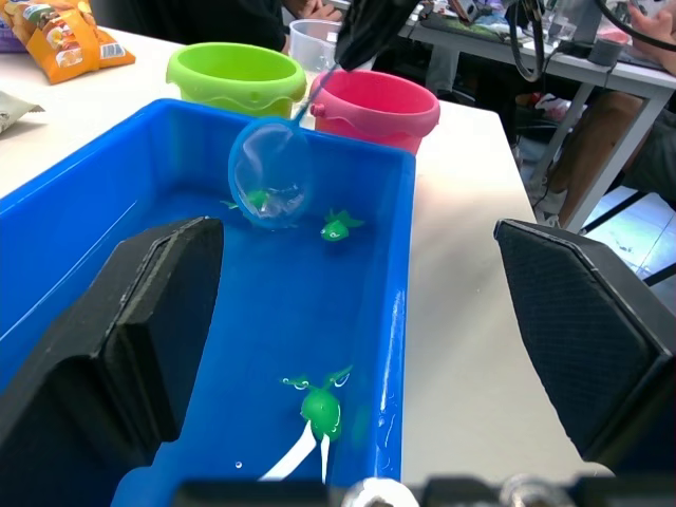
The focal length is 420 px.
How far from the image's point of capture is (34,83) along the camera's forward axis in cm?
48.3

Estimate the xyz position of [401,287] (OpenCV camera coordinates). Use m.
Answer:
(0.029, 0.015, 0.185)

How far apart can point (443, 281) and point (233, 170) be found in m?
0.173

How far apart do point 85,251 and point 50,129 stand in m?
0.249

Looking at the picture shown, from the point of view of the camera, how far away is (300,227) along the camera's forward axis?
31.5 cm

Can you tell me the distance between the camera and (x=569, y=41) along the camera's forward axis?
1.041 metres

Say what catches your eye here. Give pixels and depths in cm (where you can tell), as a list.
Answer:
- clear cup (314, 42)
- green fish (259, 200): 30.0 cm

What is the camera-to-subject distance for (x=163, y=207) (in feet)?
1.024

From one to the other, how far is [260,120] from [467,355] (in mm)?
205

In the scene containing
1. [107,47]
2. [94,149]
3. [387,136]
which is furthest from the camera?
[107,47]

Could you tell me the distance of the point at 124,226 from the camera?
0.282 metres

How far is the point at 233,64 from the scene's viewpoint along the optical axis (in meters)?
0.396

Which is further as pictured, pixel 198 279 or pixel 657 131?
pixel 657 131

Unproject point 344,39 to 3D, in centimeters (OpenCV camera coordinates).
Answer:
(0.8, -18.4, 35.3)

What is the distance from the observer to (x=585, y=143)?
1.300 metres

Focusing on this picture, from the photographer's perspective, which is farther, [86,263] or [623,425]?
[86,263]

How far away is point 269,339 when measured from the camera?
0.227 m

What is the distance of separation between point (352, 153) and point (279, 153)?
52 millimetres
